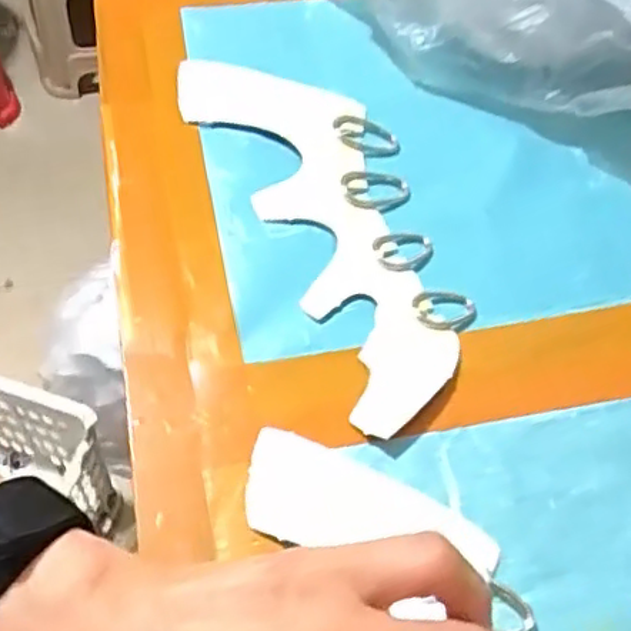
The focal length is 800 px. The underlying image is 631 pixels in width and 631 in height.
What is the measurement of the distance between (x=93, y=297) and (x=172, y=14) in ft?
1.955

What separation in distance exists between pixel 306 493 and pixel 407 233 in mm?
133

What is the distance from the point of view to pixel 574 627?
0.284 m

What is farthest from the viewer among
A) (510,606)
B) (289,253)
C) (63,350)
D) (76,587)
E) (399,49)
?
(63,350)

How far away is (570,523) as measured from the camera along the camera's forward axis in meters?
0.304

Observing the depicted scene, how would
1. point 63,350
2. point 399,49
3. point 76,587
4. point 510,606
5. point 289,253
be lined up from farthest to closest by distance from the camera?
1. point 63,350
2. point 399,49
3. point 289,253
4. point 510,606
5. point 76,587

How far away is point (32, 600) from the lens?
0.221 m

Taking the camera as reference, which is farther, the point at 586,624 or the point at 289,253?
the point at 289,253

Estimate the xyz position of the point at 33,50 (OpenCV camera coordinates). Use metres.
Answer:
(-0.481, -0.452, 1.352)

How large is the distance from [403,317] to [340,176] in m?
0.082

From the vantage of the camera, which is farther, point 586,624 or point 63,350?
point 63,350

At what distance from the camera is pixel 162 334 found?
33.6cm

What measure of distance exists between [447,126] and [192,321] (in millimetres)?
170

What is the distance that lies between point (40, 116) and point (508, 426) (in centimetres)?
130.7

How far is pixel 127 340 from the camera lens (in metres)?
0.328

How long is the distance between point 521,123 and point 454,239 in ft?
0.288

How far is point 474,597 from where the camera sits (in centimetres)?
22.5

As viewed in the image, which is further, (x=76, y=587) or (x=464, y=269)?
(x=464, y=269)

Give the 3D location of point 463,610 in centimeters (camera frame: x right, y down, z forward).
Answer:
(4.2, 8.3, 22.7)

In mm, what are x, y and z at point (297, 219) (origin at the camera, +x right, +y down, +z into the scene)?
(-8, -44, 365)

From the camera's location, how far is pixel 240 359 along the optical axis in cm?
33.0

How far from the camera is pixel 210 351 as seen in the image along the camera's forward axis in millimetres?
330

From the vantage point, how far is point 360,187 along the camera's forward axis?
377mm
